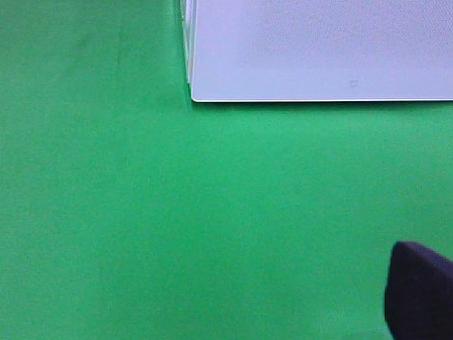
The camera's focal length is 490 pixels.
Prompt: Tell me how the hand must move, in its own frame, to be at the microwave seen at [354, 15].
Response: right: 159mm, up: 29mm, forward: 380mm

